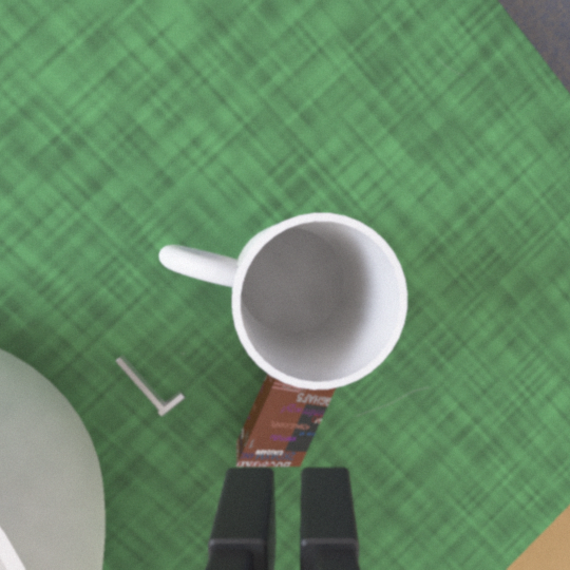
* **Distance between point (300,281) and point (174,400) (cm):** 10.6 cm
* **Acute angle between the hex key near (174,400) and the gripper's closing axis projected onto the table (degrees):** 52 degrees
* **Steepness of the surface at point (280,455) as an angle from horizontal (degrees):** 37 degrees
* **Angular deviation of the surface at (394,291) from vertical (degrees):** 1 degree
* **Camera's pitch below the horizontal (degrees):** 82 degrees
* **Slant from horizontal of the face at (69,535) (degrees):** 87 degrees
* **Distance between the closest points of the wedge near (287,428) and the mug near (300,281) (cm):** 1.2 cm
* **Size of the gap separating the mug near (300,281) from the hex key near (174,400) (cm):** 6.1 cm
